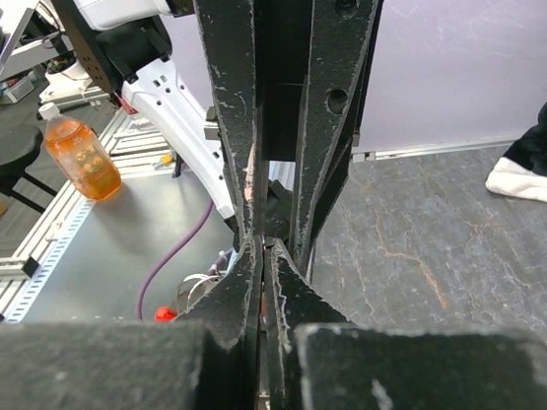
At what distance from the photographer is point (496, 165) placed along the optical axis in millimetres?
623

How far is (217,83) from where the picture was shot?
0.157m

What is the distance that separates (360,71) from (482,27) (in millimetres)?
594

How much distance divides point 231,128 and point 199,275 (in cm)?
49.4

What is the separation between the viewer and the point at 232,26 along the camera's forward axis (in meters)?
0.147

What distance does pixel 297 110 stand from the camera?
0.187 m

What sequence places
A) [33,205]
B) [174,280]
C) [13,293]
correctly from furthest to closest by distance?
[33,205] > [13,293] > [174,280]

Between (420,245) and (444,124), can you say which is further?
(444,124)

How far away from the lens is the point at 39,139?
1685 mm

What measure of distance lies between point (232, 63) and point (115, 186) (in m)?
0.770

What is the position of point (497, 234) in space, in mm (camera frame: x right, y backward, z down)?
(292, -557, 38)

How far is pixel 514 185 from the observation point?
0.587m

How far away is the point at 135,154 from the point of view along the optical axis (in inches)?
37.69

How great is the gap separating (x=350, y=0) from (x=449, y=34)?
1.956 ft

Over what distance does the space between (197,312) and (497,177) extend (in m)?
0.618

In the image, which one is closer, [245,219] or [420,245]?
[245,219]

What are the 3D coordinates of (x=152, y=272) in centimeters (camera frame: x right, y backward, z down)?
(-19.2, -67.2, 10.7)

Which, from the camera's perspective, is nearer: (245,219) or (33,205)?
(245,219)

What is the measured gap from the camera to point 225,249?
2.187 feet

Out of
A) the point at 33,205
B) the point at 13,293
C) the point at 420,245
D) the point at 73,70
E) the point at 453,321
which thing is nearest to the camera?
the point at 453,321

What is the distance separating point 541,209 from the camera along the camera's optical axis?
0.564 metres

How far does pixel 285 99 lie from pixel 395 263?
431 millimetres

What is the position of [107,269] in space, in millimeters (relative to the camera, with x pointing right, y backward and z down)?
(-275, -705, 107)
